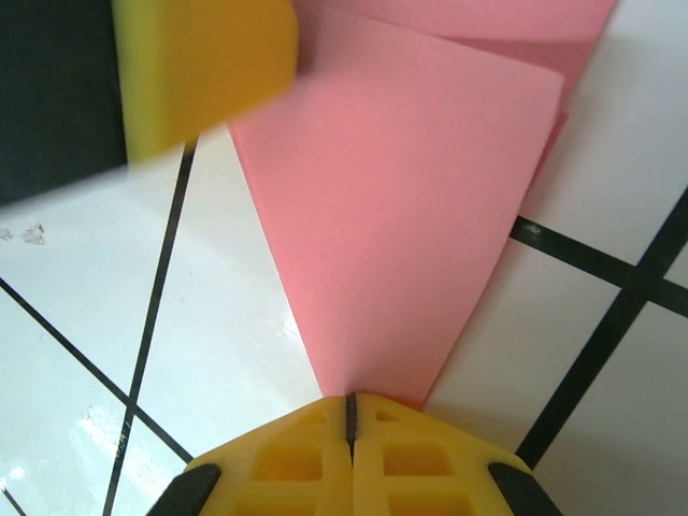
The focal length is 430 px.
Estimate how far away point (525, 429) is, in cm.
7.7
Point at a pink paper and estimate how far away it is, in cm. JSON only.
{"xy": [390, 169], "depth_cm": 8.1}
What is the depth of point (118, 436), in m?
0.14
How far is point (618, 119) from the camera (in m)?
0.06
